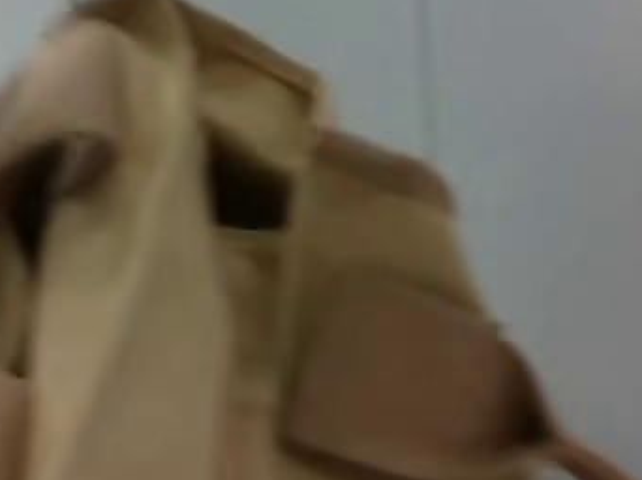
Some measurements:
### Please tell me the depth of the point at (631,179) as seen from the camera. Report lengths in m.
0.627 m

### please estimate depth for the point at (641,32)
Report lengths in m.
0.604 m

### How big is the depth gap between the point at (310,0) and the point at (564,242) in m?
0.140 m

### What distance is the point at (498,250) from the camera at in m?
0.705 m

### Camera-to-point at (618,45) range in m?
0.615 m

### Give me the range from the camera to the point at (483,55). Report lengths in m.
0.685 m

